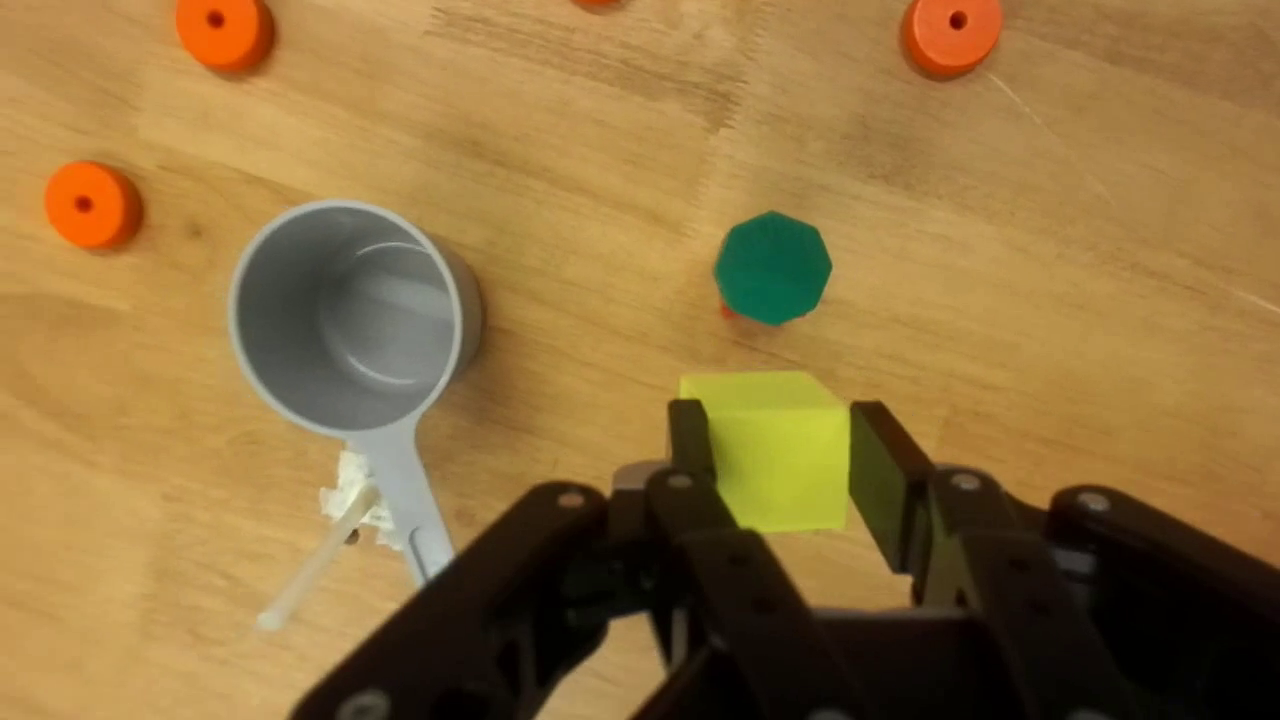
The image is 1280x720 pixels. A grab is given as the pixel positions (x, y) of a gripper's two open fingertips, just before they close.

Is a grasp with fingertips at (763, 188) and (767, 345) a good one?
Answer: Yes

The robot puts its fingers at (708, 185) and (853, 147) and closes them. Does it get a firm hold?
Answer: No

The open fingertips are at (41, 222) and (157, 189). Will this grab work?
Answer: Yes

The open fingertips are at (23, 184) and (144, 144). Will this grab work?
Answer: No

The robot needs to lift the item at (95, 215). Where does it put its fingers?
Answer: [[98, 273], [100, 138]]

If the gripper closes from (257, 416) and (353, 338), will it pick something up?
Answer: Yes

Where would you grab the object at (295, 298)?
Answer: [[275, 425], [360, 350]]

